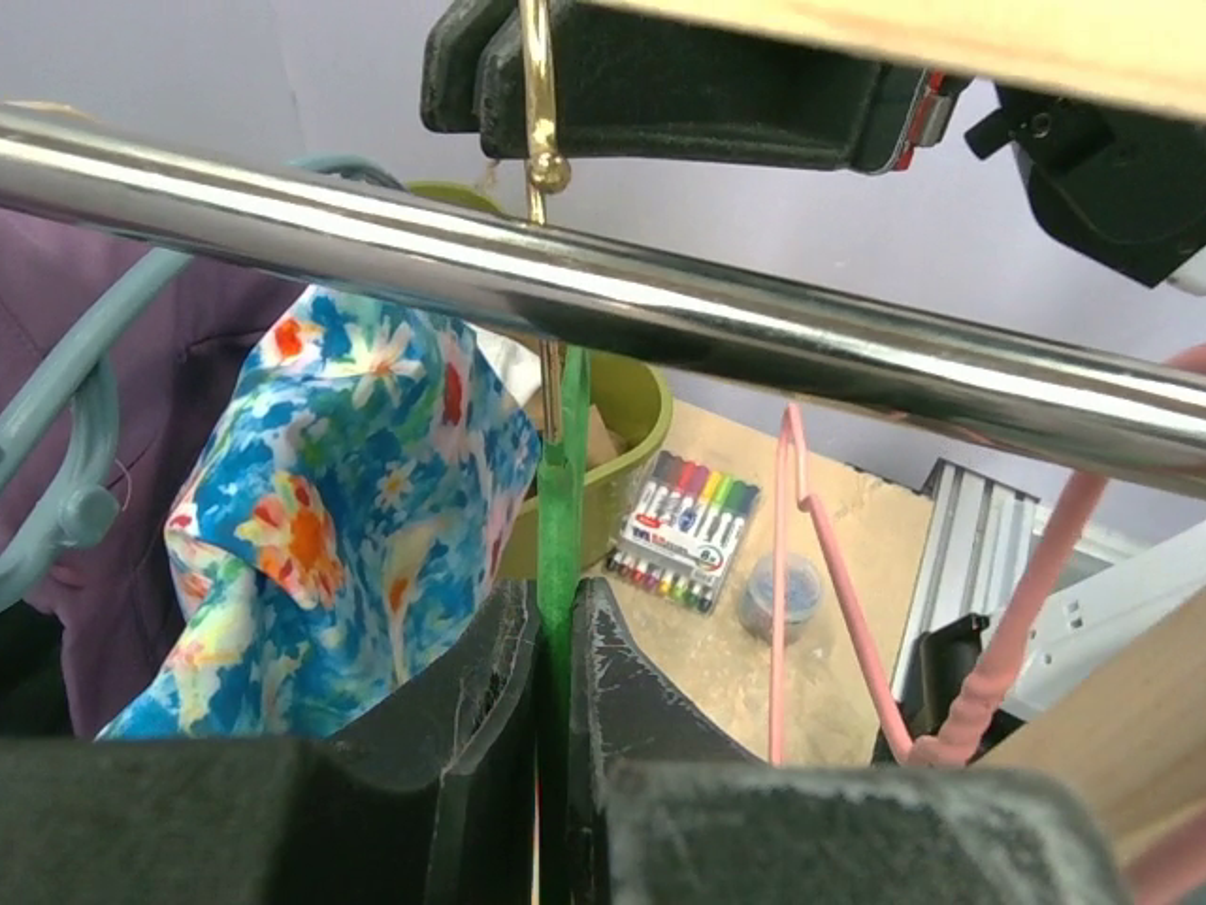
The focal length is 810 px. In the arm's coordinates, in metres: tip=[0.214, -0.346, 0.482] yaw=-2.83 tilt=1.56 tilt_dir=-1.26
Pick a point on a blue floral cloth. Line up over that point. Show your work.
Blue floral cloth: pixel (349, 498)
Where the gripper would land: (561, 597)
Error right in the picture ~ -0.074 m
Error up in the picture ~ 0.099 m
Picture right, in the arm's axes = (cos(yaw), sin(yaw)) = (cos(-2.83), sin(-2.83)) = (-0.952, -0.307)
Picture up, in the arm's axes = (-sin(yaw), cos(yaw)) = (0.307, -0.952)
Move = error right * picture right + error up * picture up = -0.074 * (-0.952, -0.307) + 0.099 * (0.307, -0.952) = (0.101, -0.072) m
New position = tip + move = (0.214, -0.346) + (0.101, -0.072) = (0.315, -0.418) m
Distance to move = sqrt(0.101**2 + (-0.072)**2) = 0.124 m
Already lined up (within 0.02 m)? 0.124 >= 0.02, so no
